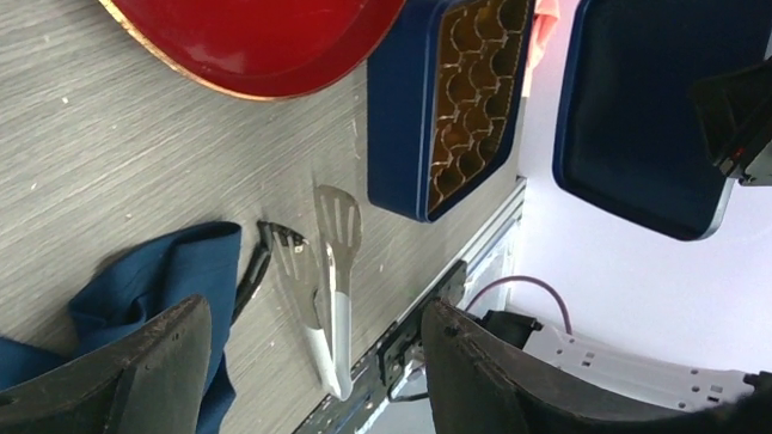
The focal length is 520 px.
**To approach the navy lid located at x=672, y=29 from its side facing away from the gripper, should you come in from the left or right, in the camera's view?**
right

**Where should a robot be, right or left of the navy lid located at x=672, y=29, to pull it away from the side edge of the picture it's nearest?**
left

